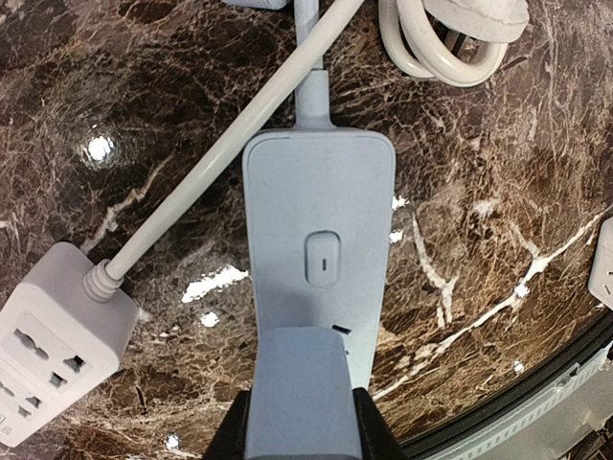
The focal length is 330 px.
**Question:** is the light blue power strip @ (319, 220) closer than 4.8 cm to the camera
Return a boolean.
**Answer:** false

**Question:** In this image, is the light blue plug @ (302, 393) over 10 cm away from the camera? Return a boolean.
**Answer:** false

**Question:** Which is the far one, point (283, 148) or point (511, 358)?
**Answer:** point (511, 358)

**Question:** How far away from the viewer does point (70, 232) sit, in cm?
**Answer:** roughly 11 cm

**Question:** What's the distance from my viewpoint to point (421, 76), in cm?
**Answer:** roughly 10 cm

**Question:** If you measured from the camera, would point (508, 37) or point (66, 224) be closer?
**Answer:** point (508, 37)

